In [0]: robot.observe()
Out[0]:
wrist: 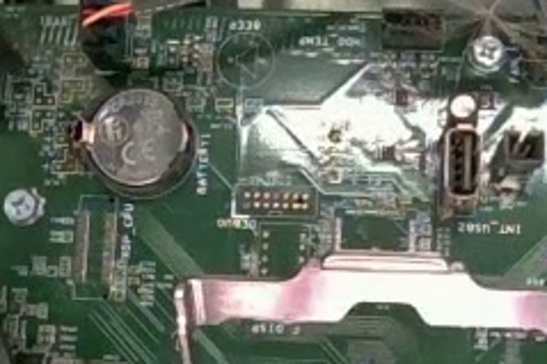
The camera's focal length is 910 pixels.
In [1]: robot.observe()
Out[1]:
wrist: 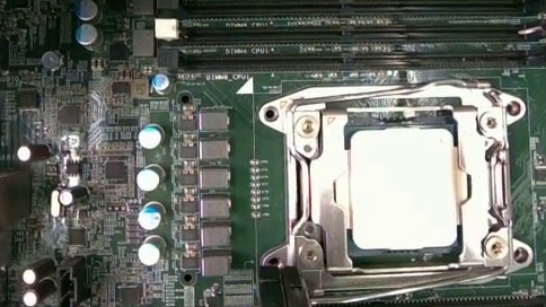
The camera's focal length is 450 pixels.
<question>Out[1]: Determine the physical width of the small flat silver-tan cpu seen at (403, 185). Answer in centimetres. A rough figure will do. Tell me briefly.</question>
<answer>About 4 centimeters across.</answer>
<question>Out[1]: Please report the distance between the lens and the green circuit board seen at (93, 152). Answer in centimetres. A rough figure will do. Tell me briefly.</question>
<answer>I'd estimate 17 centimeters.</answer>
